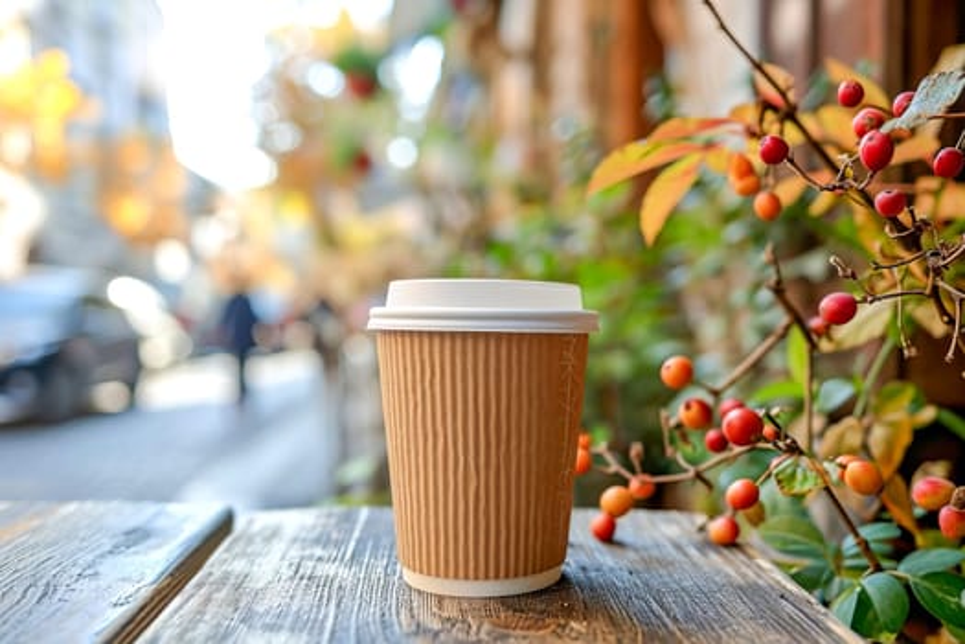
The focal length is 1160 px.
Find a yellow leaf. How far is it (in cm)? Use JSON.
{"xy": [636, 161], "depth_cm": 49.4}
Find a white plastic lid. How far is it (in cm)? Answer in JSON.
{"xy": [482, 308], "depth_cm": 43.5}
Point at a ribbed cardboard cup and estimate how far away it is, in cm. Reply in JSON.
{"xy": [480, 427], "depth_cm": 43.7}
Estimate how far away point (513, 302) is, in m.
0.441
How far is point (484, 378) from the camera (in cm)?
43.3
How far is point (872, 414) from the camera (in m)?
0.550
